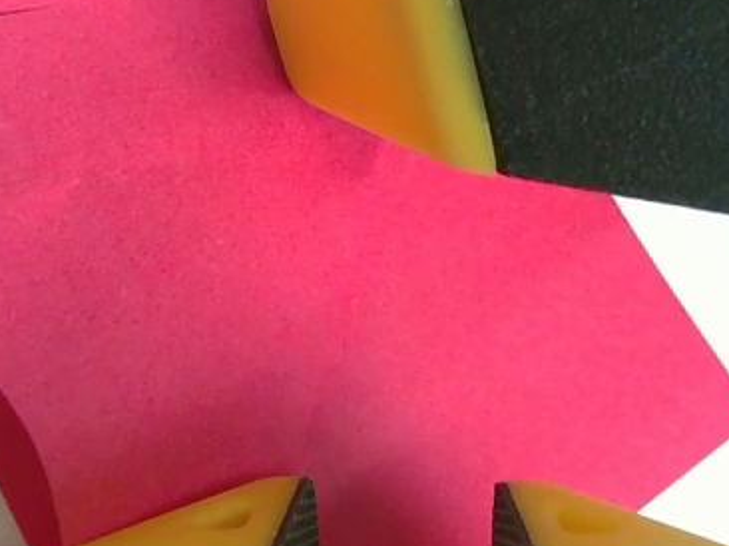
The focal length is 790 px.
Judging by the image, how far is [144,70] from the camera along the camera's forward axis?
9.4cm

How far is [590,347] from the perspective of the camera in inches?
5.04

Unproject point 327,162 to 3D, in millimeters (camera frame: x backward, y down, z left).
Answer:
(-106, -15, 5)

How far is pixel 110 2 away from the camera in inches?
3.66

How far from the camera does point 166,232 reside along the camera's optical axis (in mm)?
94

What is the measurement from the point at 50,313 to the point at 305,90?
0.130 feet

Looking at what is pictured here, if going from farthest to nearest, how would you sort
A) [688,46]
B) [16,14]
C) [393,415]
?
[393,415] > [16,14] > [688,46]

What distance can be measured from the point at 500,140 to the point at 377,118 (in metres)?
0.016

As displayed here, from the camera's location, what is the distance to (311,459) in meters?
0.101

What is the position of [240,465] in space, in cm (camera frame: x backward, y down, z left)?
(-9.7, 2.3, 1.5)

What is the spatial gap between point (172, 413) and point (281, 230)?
26 mm

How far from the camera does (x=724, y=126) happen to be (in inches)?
2.53

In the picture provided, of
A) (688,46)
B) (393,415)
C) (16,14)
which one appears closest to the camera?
(688,46)

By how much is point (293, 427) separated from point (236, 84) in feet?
0.144

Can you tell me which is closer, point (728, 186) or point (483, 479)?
point (728, 186)

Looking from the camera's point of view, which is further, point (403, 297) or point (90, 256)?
point (403, 297)

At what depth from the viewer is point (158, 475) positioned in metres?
0.092

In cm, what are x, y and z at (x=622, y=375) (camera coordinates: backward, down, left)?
(-13.1, 1.7, -4.3)

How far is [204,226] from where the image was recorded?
0.096 metres

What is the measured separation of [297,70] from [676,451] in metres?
0.093

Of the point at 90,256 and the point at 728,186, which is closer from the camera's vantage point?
the point at 728,186

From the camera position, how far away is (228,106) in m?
0.099
